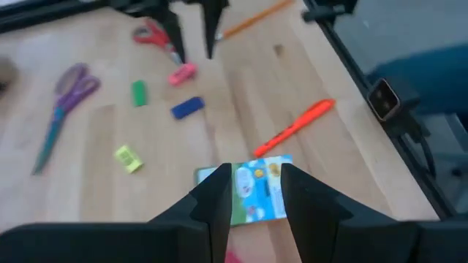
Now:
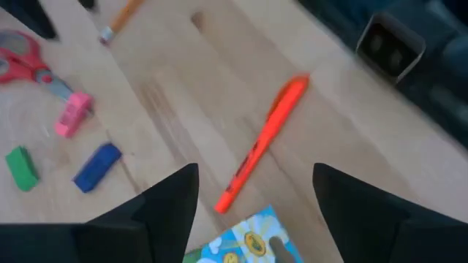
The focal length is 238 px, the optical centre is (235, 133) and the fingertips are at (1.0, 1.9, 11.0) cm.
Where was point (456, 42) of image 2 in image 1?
[419, 107]
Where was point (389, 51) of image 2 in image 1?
[382, 101]
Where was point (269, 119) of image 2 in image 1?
[302, 116]
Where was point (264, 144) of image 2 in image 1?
[294, 128]
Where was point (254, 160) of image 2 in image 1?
[286, 134]
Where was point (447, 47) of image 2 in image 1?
[415, 108]
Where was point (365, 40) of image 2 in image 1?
[373, 92]
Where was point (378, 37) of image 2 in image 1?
[380, 91]
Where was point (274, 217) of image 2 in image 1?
[290, 160]
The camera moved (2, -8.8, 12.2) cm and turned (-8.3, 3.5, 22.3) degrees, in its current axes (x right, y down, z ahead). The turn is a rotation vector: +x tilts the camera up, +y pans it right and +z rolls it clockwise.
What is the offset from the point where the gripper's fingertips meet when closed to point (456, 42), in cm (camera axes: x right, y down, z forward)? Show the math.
Match in image 1: (419, 107)
Lens distortion: small
With the camera's turn undone = (419, 107) rotated by (8.3, -3.5, -22.3) degrees = (375, 8)
Parallax in x = 375 - 456 = -81 px
Pixels from centre = 375 - 235 = 140 px
Depth = (focal length · move right - pixels from centre · move ahead) / parallax = (238 · 2 - 140 · 12.2) / (-81) = (476 - 1708) / (-81) = -1232 / (-81) = 15.2 cm
Right of the camera ≈ 14.3 cm
Down from the camera ≈ -5.9 cm
Offset = (right, down, depth) - fingertips = (14.3, -5.9, 15.2) - (1.0, 1.9, 11.0) = (13.3, -7.8, 4.2) cm
Between the fingers? no
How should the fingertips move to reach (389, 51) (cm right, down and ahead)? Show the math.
Match in image 1: (382, 101)
Lens distortion: small
With the camera's turn undone = (382, 101) rotated by (8.3, -3.5, -22.3) degrees = (339, 15)
Parallax in x = 339 - 389 = -50 px
Pixels from centre = 339 - 235 = 104 px
Depth = (focal length · move right - pixels from centre · move ahead) / parallax = (238 · 2 - 104 · 12.2) / (-50) = (476 - 1268.8) / (-50) = -792.8 / (-50) = 15.9 cm
Right of the camera ≈ 10.4 cm
Down from the camera ≈ -5.6 cm
Offset = (right, down, depth) - fingertips = (10.4, -5.6, 15.9) - (1.0, 1.9, 11.0) = (9.4, -7.5, 4.9) cm
Between the fingers? no
